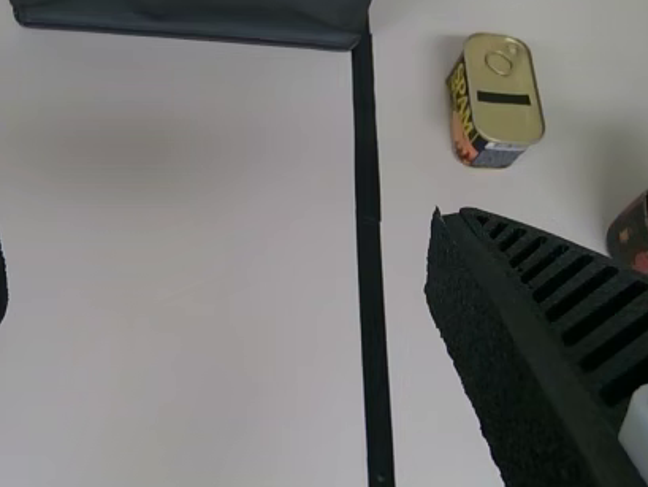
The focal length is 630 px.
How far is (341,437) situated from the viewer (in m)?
0.424

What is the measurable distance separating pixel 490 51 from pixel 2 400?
1.442 feet

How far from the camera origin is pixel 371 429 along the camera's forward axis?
0.428m

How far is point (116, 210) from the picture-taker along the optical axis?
450 millimetres

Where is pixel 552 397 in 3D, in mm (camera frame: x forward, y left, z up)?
(75, -26, -17)

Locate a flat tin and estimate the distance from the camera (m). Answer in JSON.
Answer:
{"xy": [499, 100], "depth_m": 0.482}

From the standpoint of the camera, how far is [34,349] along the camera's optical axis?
0.407 m

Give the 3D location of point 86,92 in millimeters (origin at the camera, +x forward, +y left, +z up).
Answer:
(479, 192, 121)

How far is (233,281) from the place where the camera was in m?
0.447

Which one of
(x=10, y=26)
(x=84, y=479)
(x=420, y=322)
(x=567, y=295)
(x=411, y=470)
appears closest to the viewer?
(x=567, y=295)

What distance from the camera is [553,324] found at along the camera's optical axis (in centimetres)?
8.6

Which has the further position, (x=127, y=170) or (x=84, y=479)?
(x=127, y=170)

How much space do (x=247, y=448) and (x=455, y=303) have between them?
33.7 cm

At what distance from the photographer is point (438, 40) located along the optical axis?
21.74 inches

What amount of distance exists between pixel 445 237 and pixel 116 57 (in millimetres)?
458

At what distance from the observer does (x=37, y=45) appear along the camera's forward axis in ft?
1.599

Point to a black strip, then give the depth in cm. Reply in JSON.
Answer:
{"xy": [369, 205], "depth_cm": 48.5}

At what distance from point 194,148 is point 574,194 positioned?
306mm

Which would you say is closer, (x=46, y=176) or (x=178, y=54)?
(x=46, y=176)
